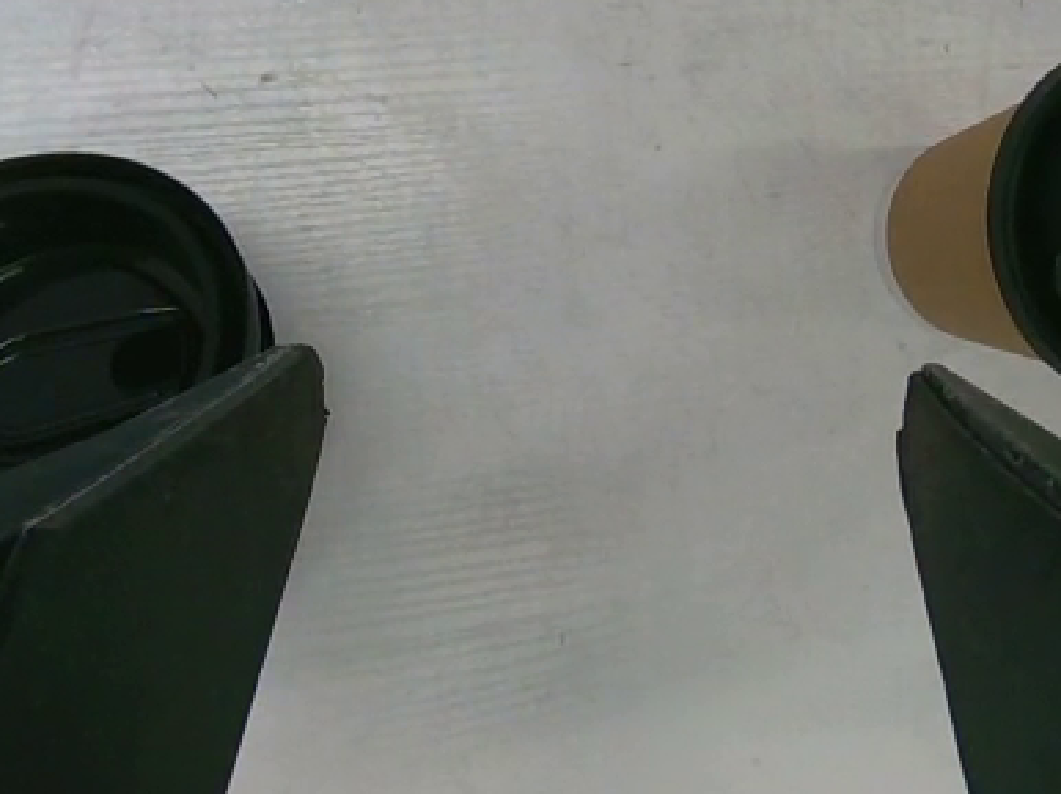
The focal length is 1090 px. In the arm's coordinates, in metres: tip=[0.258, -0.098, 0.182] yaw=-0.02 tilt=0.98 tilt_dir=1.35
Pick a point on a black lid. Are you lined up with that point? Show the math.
Black lid: pixel (48, 298)
Where the gripper would land if lowered vertically: (463, 354)
Error right in the picture ≈ -0.094 m
Error up in the picture ≈ 0.012 m
Picture right, in the arm's axes = (cos(yaw), sin(yaw)) = (cos(-0.02), sin(-0.02)) = (1.000, -0.020)
Picture up, in the arm's axes = (-sin(yaw), cos(yaw)) = (0.020, 1.000)
Move = error right × picture right + error up × picture up = -0.094 × (1.000, -0.020) + 0.012 × (0.020, 1.000) = (-0.094, 0.014) m
New position = tip + move = (0.258, -0.098) + (-0.094, 0.014) = (0.164, -0.084) m
Distance to move = √((-0.094)² + 0.014²) = 0.095 m
Lined up (within 0.02 m)? 0.095 ≥ 0.02, so no
